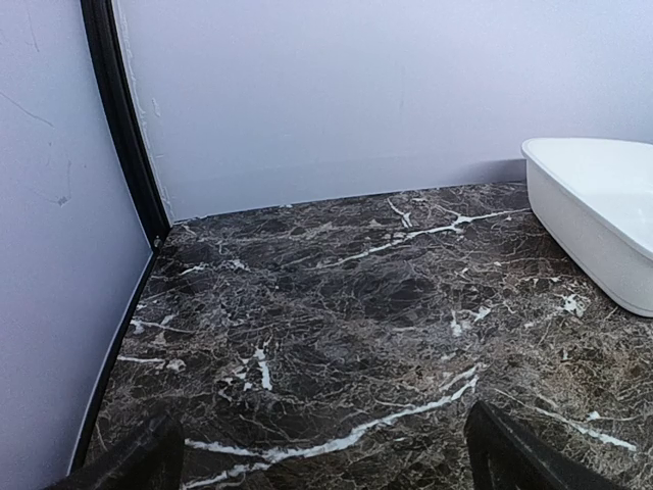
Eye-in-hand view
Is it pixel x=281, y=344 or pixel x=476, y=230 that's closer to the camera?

pixel x=281, y=344

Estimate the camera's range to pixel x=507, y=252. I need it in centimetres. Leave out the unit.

32.0

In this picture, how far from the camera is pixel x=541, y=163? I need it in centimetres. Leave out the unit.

30.3

